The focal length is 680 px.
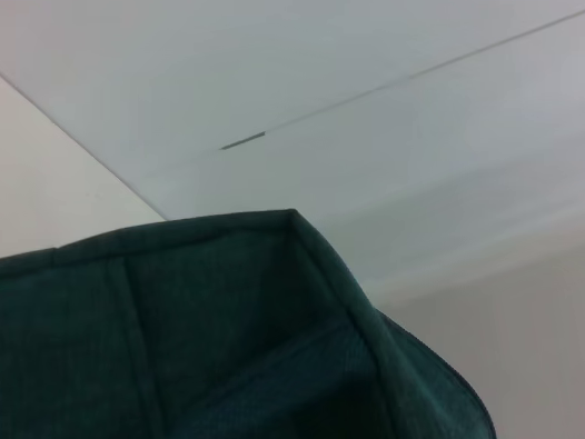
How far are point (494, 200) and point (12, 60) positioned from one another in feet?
2.355

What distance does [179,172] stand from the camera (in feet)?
2.112

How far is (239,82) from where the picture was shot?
0.531 m

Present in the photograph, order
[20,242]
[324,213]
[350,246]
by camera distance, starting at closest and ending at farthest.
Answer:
[20,242]
[324,213]
[350,246]

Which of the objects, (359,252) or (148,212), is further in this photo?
(359,252)

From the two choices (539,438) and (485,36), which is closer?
(485,36)

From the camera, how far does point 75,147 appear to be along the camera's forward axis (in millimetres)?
537

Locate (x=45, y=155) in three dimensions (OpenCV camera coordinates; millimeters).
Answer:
(-174, -46, 471)

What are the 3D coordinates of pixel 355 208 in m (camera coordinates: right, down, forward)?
(0.079, -0.014, 0.858)

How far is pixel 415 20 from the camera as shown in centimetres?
51.8

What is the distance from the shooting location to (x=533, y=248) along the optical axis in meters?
1.304

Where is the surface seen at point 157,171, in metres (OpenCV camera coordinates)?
(-0.127, -0.045, 0.629)

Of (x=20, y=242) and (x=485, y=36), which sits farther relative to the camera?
(x=485, y=36)

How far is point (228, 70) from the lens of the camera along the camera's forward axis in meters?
0.511

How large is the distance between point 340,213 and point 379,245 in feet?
0.620

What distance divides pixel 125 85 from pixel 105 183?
0.117 m

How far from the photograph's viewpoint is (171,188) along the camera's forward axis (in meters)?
0.670

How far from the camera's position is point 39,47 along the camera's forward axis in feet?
1.411

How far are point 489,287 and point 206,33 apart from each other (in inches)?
43.47

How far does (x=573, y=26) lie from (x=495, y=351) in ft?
3.093

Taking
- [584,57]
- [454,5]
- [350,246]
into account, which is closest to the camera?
[454,5]

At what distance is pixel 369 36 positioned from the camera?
52.0 centimetres

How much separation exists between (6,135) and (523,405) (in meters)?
1.232
